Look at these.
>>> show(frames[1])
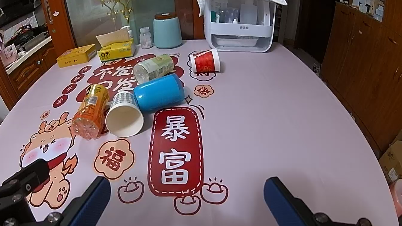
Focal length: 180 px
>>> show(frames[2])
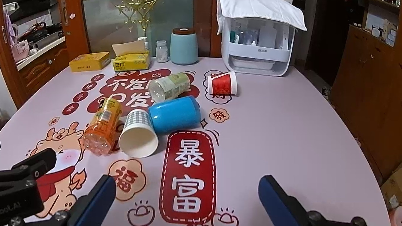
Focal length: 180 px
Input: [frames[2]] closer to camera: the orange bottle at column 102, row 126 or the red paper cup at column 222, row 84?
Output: The orange bottle
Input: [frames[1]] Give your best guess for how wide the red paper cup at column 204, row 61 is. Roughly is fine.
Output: 8 centimeters
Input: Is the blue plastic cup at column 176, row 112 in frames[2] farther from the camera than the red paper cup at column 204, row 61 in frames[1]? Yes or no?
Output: No
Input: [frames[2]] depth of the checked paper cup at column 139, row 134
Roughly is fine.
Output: 33 centimeters
